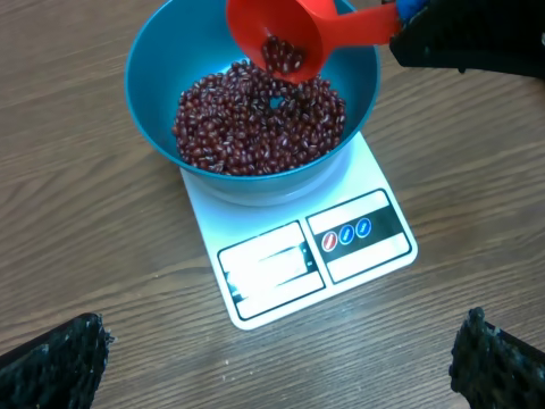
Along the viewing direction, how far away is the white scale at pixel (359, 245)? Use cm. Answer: 28.2 centimeters
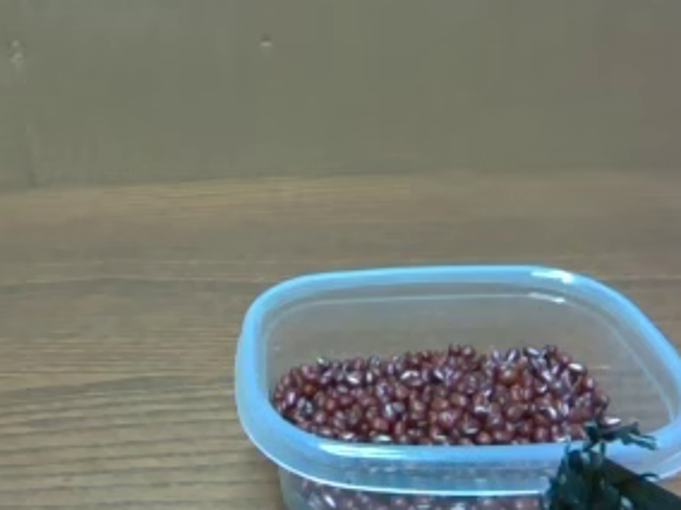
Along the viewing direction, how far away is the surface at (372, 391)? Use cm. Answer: 33.1 centimeters
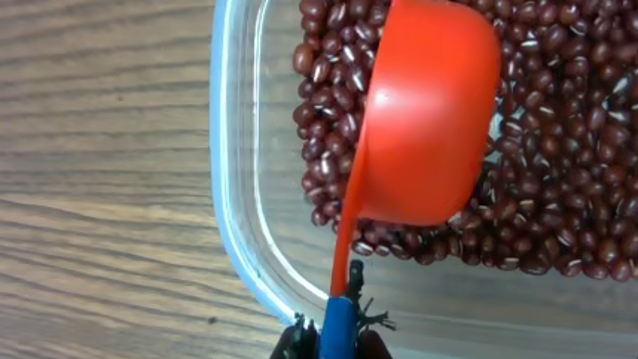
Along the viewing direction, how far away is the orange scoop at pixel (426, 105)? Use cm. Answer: 10.8 centimeters
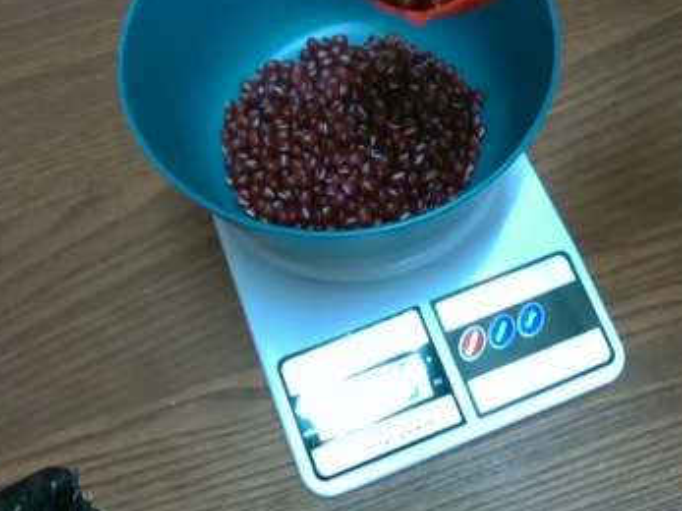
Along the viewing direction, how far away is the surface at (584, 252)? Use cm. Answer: 30.9 centimeters
